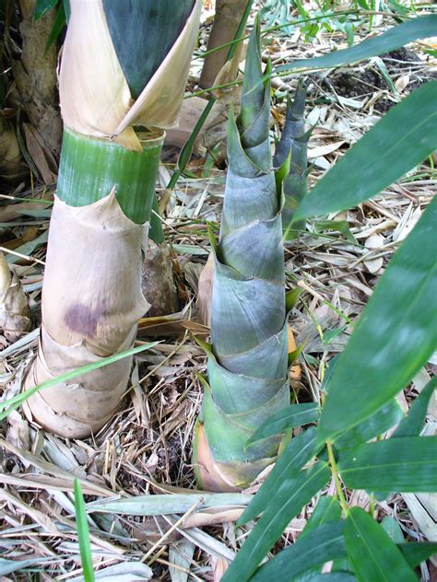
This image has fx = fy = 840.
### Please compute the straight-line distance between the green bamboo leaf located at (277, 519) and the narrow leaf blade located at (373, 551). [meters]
approx 0.115m

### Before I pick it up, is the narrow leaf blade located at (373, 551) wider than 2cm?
Yes.

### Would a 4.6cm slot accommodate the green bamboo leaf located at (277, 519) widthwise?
Yes.

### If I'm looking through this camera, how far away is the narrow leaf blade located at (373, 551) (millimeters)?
687mm, roughly.

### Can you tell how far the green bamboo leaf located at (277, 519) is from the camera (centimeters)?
Approximately 77.5cm.

